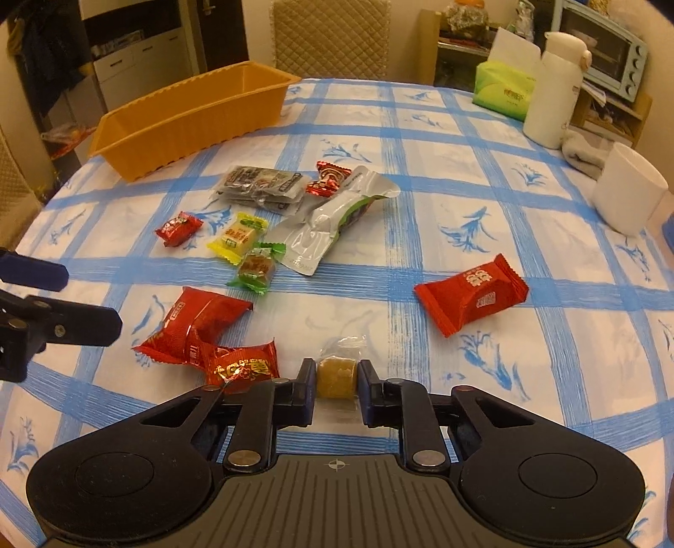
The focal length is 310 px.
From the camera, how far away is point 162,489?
0.042 meters

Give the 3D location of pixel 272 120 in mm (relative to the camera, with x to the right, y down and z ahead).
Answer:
(-84, -225, 366)

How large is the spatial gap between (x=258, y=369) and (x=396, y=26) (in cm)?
137.8

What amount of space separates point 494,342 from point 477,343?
0.040ft

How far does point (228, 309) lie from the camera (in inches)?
7.12

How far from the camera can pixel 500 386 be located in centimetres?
16.3

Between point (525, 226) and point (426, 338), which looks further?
point (525, 226)

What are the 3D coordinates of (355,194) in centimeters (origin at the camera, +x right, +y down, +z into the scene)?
(1.5, -7.6, 23.6)

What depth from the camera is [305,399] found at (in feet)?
0.308

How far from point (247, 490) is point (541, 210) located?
0.333m

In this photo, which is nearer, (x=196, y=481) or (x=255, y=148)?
(x=196, y=481)

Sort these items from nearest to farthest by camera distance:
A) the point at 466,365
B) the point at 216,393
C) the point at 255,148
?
the point at 216,393 < the point at 466,365 < the point at 255,148

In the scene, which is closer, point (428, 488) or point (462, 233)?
point (428, 488)

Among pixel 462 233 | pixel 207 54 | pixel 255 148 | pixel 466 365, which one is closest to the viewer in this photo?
pixel 466 365

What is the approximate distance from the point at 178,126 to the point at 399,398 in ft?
1.170

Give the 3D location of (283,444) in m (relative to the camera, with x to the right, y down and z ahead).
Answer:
(-0.028, 0.080, 0.150)

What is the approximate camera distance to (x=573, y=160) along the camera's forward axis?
1.053ft

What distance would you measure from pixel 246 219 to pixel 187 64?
315.7 cm

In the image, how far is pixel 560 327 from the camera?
184mm

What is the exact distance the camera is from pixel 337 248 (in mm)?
231

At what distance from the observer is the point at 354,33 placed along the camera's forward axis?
84.0cm

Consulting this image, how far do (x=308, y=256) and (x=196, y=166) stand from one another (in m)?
0.213

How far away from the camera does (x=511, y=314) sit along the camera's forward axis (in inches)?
7.61
